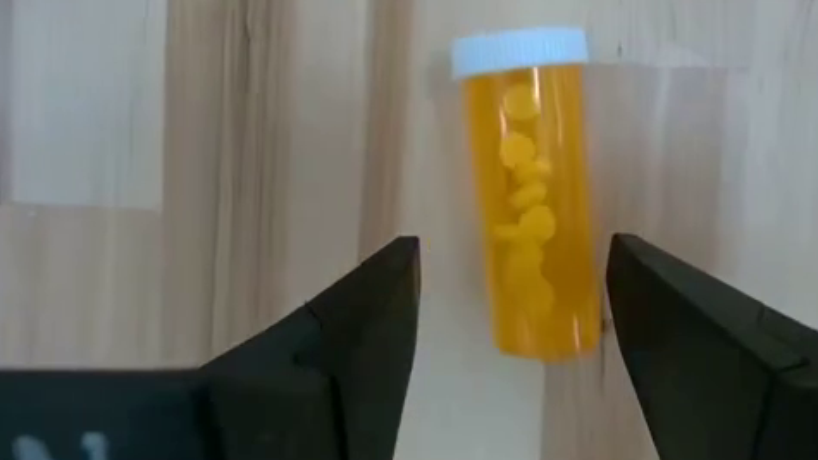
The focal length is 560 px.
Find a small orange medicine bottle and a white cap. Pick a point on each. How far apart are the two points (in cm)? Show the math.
Small orange medicine bottle: at (529, 204), depth ≈ 11.0 cm
White cap: at (520, 52), depth ≈ 11.0 cm
Gap in the image plane ≈ 3.0 cm
Depth gap = 11.0 - 11.0 = 0.0 cm
Total distance = √(gap in the image plane² + depth gap²) = √(3.0² + 0.0²) = 3.0 cm
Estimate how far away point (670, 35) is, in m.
0.122
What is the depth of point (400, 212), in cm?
12.2
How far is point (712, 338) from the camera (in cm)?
6.9
